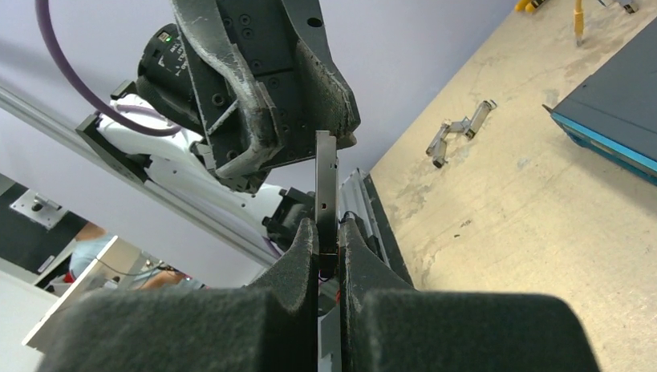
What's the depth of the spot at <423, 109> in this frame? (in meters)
0.713
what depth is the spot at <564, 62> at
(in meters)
0.409
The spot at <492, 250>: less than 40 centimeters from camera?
yes
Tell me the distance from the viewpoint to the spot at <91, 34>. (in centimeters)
65.2
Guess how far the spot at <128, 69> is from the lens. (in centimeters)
67.8
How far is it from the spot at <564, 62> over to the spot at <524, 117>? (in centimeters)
8.1
